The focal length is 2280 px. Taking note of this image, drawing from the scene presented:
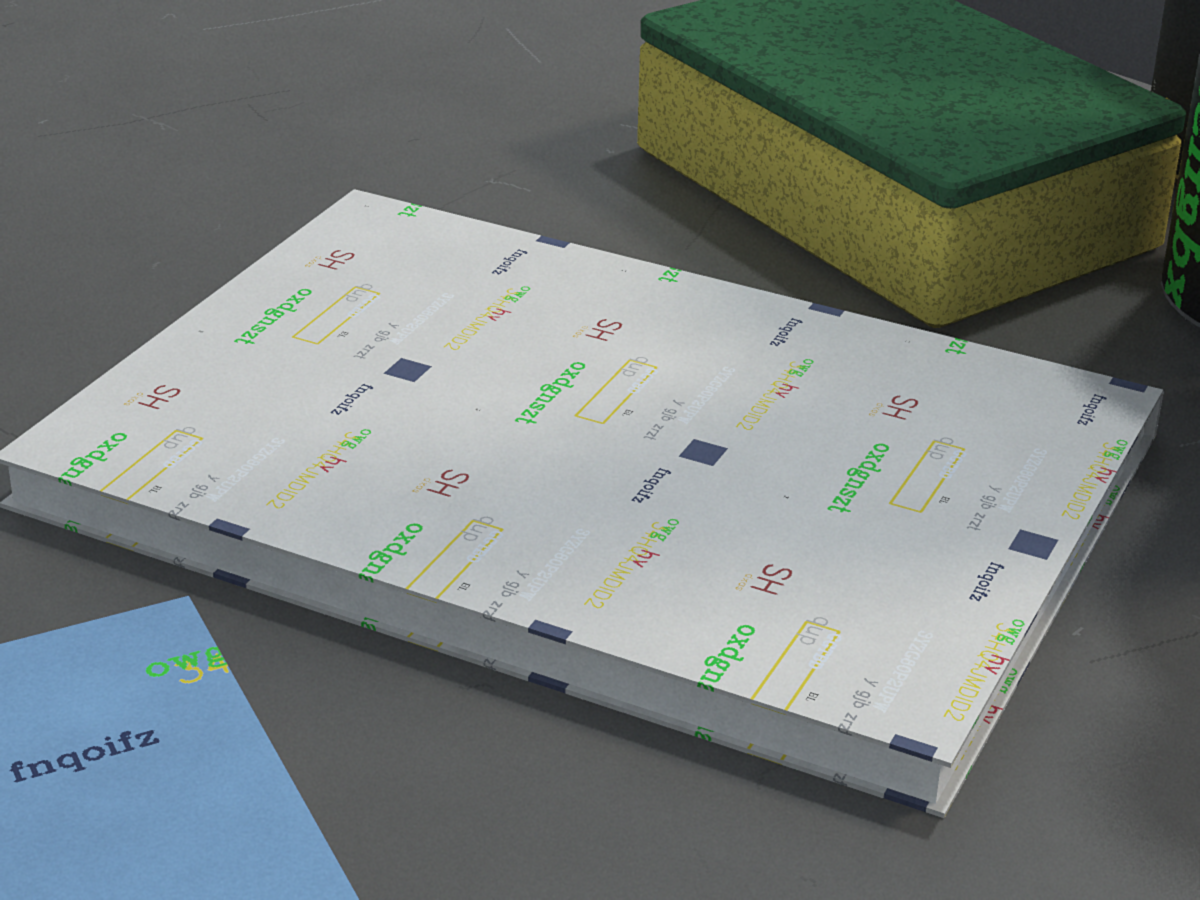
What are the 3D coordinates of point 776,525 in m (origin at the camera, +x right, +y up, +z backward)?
(0.031, -0.013, -0.405)

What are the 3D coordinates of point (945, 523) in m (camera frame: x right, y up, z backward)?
(0.061, -0.013, -0.406)

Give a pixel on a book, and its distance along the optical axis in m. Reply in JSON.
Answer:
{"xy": [614, 483], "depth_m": 0.415}

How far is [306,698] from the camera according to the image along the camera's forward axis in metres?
0.380

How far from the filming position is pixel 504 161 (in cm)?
55.4

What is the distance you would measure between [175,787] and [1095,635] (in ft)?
0.537

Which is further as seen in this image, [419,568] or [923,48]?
[923,48]

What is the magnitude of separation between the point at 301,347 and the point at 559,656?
0.349 ft

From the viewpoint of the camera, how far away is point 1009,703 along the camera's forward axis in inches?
15.04

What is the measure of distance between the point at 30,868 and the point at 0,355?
0.181 meters

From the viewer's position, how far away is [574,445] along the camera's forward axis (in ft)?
1.398

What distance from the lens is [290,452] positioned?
0.422 m

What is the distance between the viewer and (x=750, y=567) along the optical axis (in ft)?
1.293

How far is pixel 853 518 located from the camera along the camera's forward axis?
0.407 meters

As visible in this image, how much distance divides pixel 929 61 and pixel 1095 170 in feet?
0.169

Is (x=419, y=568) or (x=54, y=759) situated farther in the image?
(x=419, y=568)

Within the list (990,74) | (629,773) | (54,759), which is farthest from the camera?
(990,74)

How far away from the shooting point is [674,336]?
0.461 meters
